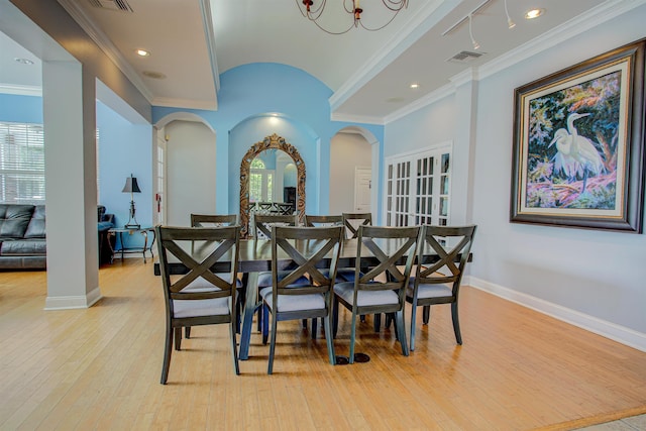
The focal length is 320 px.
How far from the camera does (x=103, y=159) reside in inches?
217

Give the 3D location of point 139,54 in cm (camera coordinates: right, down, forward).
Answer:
(-215, -190, 375)

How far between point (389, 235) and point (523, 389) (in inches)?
48.5

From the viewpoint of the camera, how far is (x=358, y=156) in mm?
8094

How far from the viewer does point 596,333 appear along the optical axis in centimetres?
278

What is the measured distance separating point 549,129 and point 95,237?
4.83 meters

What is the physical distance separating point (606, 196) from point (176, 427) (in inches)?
138

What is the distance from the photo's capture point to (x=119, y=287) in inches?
155

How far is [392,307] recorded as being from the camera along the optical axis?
2348mm

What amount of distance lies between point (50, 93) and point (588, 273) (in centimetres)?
522

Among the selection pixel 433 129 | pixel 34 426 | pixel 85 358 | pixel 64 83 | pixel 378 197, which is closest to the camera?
pixel 34 426

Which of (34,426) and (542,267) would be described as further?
(542,267)

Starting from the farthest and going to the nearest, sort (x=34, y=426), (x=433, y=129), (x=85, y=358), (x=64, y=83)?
(x=433, y=129) > (x=64, y=83) > (x=85, y=358) > (x=34, y=426)

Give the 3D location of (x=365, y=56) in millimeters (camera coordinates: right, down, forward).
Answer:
(618, -2297, 4605)

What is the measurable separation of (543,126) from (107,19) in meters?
4.39

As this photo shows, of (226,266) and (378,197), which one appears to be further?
(378,197)

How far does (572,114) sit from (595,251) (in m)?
1.27

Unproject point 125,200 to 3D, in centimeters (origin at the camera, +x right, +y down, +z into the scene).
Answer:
(-347, -27, 562)

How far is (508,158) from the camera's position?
3719 mm

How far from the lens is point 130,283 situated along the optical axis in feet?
13.6

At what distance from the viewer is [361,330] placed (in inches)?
112

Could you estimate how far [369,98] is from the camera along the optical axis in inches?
208

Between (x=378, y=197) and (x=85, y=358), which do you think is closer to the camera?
(x=85, y=358)
